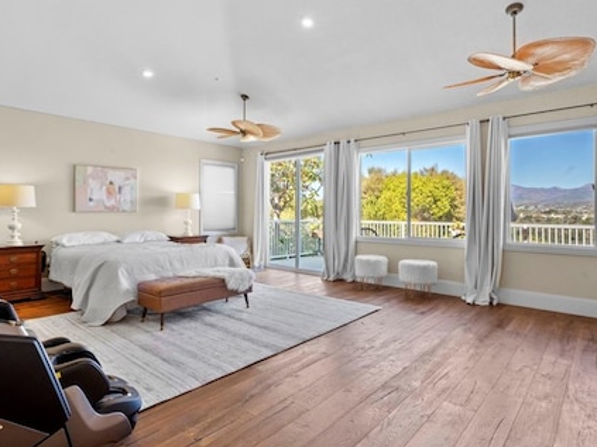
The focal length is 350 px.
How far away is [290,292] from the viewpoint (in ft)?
16.8

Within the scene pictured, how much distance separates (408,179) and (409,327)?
2747 millimetres

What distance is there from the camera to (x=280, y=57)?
379cm

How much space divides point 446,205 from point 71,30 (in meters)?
5.23

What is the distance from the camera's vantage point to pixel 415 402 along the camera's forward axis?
2298 mm

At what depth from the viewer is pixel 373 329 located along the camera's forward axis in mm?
3648

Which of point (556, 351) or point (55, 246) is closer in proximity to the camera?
point (556, 351)

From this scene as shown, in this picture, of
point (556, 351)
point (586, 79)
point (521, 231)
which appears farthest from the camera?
point (521, 231)

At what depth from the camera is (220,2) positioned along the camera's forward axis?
2876 millimetres

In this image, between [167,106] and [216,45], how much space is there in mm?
1898

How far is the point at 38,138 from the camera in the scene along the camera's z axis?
481 centimetres

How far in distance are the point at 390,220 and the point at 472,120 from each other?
1925 millimetres

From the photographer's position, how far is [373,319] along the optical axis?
3.98 meters

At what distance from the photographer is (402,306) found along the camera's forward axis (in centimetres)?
453

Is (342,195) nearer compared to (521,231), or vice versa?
(521,231)

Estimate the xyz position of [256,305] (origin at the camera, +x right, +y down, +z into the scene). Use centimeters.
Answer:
(-55, 101, 436)

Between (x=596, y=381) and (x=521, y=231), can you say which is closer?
(x=596, y=381)

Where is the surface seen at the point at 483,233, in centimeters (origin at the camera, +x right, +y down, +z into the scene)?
(240, 11, 477)

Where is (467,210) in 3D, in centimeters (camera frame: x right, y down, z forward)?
(229, -19, 494)

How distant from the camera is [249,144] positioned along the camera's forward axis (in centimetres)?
749

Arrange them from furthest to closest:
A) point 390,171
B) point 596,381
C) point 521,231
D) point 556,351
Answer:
point 390,171 → point 521,231 → point 556,351 → point 596,381

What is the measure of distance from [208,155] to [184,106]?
6.76 feet

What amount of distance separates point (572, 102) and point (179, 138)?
601 centimetres
